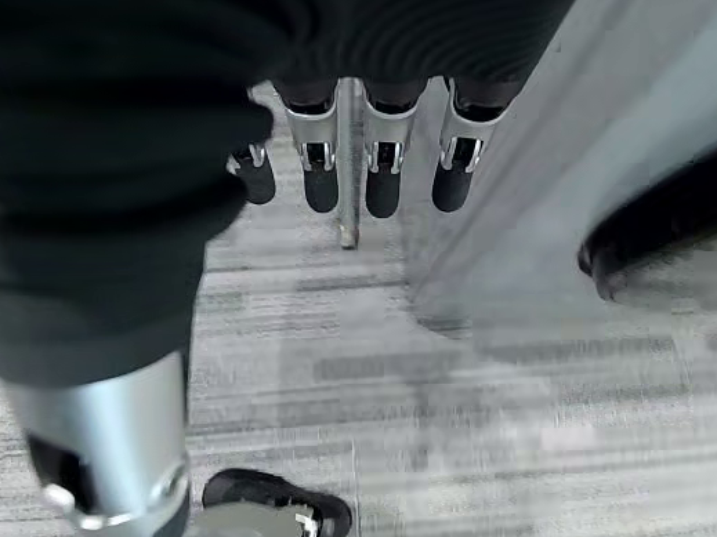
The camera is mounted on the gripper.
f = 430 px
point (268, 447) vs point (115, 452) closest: point (115, 452)
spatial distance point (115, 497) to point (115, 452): 8mm
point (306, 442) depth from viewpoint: 594mm
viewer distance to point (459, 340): 638mm
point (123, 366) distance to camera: 62mm
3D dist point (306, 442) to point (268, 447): 52mm
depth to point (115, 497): 66mm
